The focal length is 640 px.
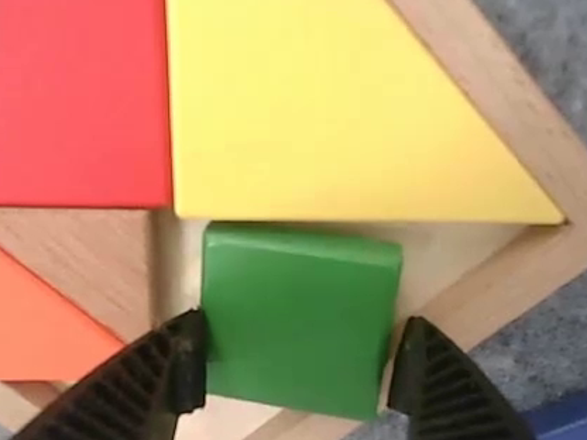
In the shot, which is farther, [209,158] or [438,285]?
[438,285]

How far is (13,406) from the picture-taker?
13.5cm

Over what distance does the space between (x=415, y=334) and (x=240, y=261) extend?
0.03 meters

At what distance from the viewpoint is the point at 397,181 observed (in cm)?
11.7

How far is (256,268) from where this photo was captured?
0.12 m

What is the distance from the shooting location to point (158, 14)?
0.333 feet

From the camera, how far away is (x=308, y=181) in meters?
0.12

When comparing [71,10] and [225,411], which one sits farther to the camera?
[225,411]

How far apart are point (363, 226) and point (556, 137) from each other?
38 mm

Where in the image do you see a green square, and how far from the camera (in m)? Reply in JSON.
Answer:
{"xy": [297, 294], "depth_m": 0.118}

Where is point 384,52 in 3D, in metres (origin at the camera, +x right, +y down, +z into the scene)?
(0.015, -0.028, 0.108)

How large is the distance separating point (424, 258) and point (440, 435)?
47 millimetres

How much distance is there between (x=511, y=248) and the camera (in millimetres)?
134

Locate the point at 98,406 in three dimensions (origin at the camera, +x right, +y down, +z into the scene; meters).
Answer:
(-0.030, 0.029, 0.096)

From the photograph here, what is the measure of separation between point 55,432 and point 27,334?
4.3cm

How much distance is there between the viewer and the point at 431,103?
11.3 cm

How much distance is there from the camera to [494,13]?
0.384 feet

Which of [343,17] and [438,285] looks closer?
[343,17]

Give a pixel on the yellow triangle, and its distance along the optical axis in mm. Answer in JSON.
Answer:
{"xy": [318, 78], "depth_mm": 109}
